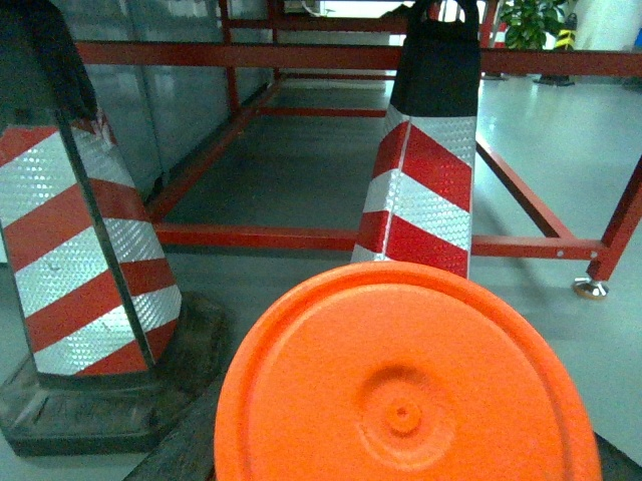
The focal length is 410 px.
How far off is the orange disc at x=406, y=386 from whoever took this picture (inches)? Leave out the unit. 2.6
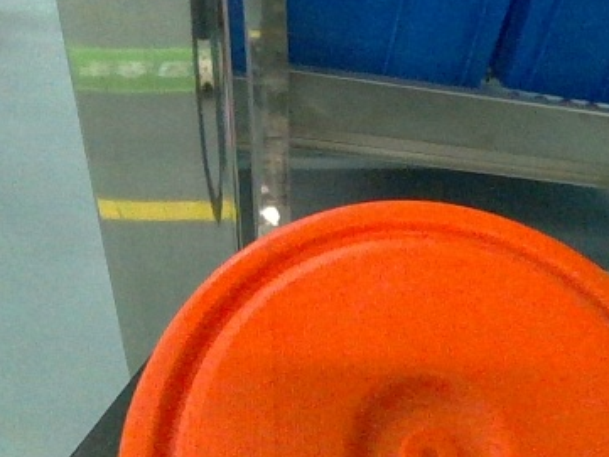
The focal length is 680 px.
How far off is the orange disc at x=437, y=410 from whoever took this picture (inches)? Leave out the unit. 2.8
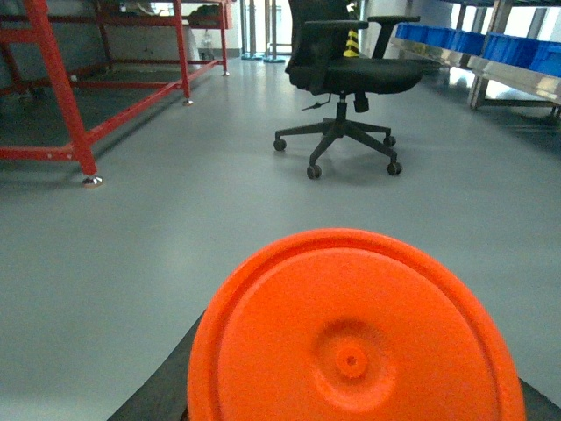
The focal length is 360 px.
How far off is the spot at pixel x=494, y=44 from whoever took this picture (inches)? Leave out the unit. 86.3
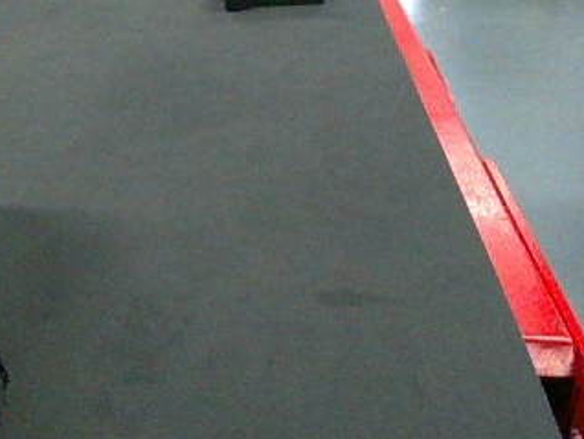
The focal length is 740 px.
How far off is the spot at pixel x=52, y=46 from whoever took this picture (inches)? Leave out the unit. 32.5
